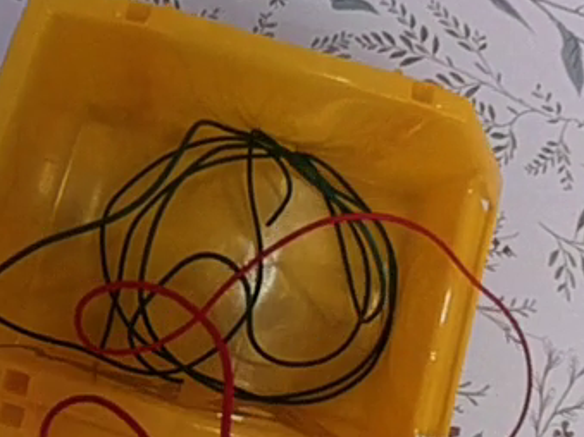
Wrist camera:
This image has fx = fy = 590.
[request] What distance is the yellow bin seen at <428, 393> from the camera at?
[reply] approx. 7.6 inches
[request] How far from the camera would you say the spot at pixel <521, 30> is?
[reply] approx. 11.0 inches
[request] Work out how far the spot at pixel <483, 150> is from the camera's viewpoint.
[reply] approx. 7.8 inches
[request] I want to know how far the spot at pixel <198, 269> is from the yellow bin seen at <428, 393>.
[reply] approx. 3.8 inches
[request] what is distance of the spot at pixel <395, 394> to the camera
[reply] approx. 8.3 inches
